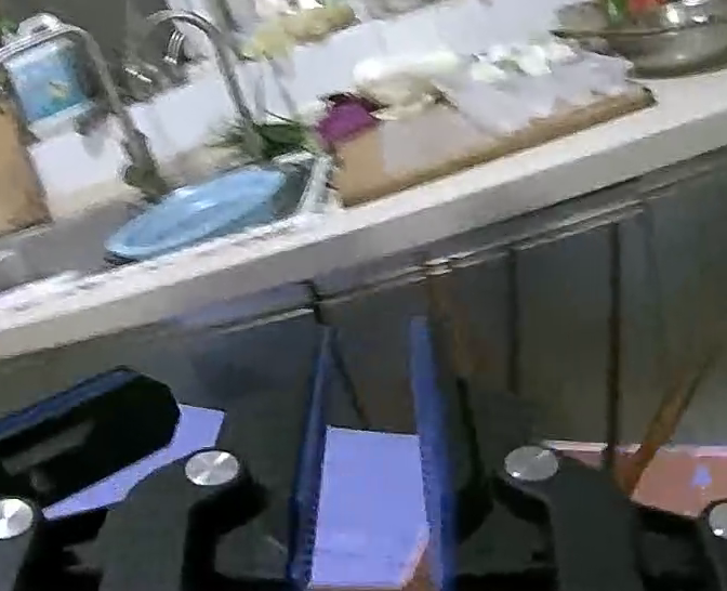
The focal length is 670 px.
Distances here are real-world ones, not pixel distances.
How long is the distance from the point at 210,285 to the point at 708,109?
1.890ft

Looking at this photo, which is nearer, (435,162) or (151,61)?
(435,162)

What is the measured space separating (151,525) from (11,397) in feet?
2.923

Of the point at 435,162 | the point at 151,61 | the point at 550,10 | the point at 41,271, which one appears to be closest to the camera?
the point at 435,162

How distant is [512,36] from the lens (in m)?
1.069

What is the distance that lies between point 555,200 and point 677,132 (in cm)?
15.2

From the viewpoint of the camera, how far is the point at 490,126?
2.522ft

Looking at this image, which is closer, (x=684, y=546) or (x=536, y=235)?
(x=684, y=546)

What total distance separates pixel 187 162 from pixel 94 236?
22.4cm

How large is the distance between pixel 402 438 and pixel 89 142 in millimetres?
944

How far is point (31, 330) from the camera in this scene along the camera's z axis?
766 mm

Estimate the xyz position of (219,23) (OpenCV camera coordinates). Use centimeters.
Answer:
(-27.5, -50.3, 115.7)

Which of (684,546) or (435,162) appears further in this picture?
(435,162)

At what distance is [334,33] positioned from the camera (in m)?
1.097

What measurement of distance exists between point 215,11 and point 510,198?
78.0cm

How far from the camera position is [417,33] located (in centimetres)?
107.7

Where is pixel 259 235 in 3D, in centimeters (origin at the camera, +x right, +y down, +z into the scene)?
(-11.7, -6.6, 74.4)

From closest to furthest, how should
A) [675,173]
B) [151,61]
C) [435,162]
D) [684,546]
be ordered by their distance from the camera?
[684,546] → [675,173] → [435,162] → [151,61]

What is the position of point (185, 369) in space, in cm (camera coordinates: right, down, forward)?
(-21.4, 9.4, 78.9)

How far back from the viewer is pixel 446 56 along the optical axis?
3.404 ft

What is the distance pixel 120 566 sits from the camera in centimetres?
6.8

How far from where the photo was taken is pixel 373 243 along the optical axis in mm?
691

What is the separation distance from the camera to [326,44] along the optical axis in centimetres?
109.6
